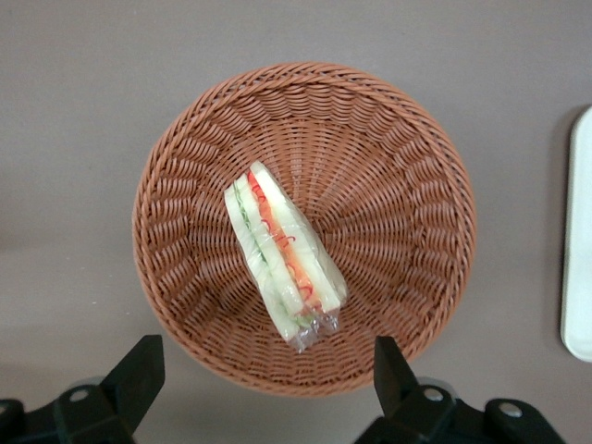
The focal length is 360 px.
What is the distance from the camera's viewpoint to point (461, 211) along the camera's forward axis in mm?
295

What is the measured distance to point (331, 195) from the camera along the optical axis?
0.33 m

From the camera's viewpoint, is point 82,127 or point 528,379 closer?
point 82,127

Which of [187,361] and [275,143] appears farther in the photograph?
[187,361]

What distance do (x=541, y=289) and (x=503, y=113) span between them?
0.606ft

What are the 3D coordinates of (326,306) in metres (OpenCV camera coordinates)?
(0.019, 0.053, 0.239)

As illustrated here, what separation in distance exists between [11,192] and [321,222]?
1.002ft

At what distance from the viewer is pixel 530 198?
35.2 cm

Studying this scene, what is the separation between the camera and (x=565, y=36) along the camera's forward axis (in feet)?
1.06

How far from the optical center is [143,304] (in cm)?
37.4

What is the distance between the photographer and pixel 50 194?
351 millimetres

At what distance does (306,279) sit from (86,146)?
0.26m

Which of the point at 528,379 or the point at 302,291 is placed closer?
the point at 302,291

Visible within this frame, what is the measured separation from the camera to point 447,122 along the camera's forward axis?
0.34m

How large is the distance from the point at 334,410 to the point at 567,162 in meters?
0.35

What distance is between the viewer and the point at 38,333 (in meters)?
0.38

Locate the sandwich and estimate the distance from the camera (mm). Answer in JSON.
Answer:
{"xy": [284, 252], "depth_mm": 263}

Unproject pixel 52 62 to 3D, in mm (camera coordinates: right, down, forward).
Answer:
(-226, -151, 328)
